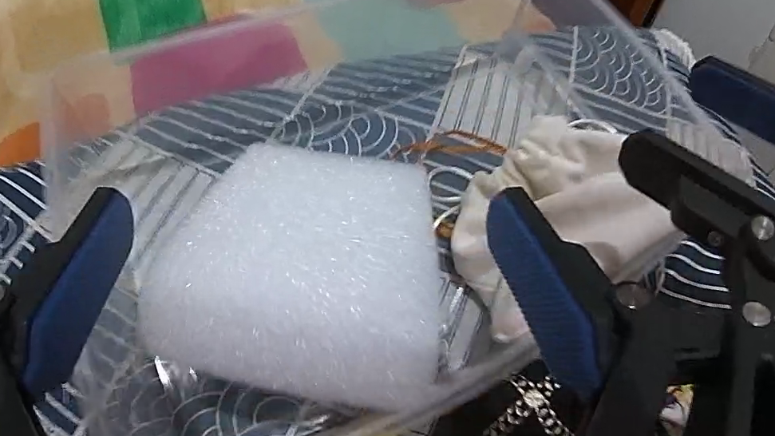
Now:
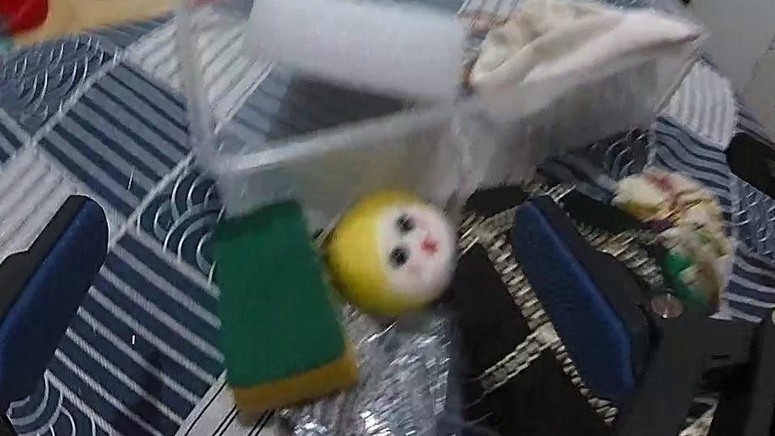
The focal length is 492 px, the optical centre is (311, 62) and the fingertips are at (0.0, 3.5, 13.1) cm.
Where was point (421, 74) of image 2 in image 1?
[382, 391]
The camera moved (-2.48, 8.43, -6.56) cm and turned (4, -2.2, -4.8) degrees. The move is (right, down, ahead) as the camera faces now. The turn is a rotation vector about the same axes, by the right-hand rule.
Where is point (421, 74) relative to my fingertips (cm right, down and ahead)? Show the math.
Same point in image 1: (382, 391)
Lens distortion: too large to triangulate
Estimated depth: about 16.2 cm
Right of the camera = (x - centre x) * depth / focal length = (421 - 311) * 16.2 / 492 = 3.6 cm
Down from the camera = (y - centre y) * depth / focal length = (74 - 62) * 16.2 / 492 = 0.4 cm
Offset = (right, down, depth) - fingertips = (3.6, 0.4, 16.2) - (0.0, 3.5, 13.1) = (3.6, -3.1, 3.1) cm
If I closed now, would that point be between the fingertips? no
